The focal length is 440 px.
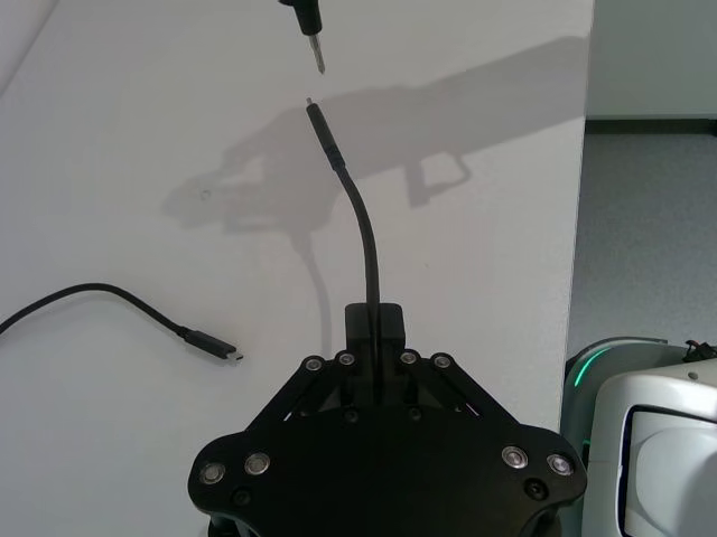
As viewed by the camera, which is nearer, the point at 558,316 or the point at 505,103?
the point at 558,316

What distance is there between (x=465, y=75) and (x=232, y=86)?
17.9 cm

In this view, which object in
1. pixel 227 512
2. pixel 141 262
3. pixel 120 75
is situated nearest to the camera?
pixel 227 512

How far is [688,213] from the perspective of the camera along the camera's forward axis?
4.434 feet

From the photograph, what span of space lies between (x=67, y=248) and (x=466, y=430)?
0.912 feet

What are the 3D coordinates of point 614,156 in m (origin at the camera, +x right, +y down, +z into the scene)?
(0.865, -0.385, 1.471)

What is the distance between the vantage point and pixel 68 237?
11.20 inches

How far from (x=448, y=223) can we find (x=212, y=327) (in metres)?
0.151

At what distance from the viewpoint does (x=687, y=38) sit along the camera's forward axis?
116.0 cm

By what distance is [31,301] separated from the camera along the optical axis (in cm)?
26.6

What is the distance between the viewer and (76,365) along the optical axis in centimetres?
24.5

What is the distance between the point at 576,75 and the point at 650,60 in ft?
4.027

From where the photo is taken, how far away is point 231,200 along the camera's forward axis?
0.938 feet

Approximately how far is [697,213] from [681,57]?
462 millimetres

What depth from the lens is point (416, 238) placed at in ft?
0.865

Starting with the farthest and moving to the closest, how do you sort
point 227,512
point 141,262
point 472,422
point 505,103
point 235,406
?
point 505,103 > point 141,262 > point 235,406 > point 472,422 > point 227,512

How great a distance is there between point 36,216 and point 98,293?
0.090 metres

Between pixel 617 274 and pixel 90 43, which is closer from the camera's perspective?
pixel 90 43

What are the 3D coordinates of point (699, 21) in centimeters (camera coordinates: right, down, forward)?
(87.1, -63.4, 111.5)

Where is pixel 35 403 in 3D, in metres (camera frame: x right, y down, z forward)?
(-0.178, 0.074, 0.241)

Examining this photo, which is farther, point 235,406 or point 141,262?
point 141,262

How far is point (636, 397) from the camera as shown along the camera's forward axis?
29.45 inches

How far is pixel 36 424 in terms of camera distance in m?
0.235
